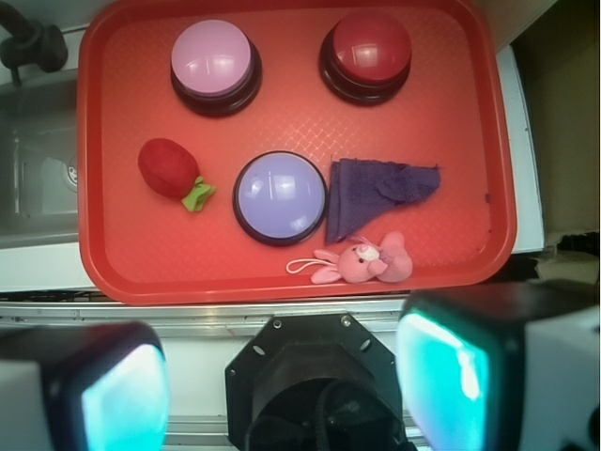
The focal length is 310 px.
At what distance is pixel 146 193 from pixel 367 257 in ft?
0.708

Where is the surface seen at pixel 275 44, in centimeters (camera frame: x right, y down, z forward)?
(-1.0, -18.3, 29.9)

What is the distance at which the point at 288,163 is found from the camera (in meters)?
0.266

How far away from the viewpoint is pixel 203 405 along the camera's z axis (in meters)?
0.288

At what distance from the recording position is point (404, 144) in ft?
0.975

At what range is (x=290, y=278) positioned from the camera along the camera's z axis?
0.943ft

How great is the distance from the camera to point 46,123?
0.996 feet

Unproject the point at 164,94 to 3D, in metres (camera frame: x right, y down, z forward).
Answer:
(-0.118, -0.133, 0.297)

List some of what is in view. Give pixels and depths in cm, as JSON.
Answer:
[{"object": "strawberry", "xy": [167, 169], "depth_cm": 25.6}]

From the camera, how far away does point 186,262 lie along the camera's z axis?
291 millimetres

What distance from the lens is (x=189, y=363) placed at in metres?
0.286

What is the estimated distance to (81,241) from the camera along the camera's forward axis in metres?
0.279

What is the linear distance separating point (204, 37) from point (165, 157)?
0.115m

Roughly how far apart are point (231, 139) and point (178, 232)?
4.00 inches
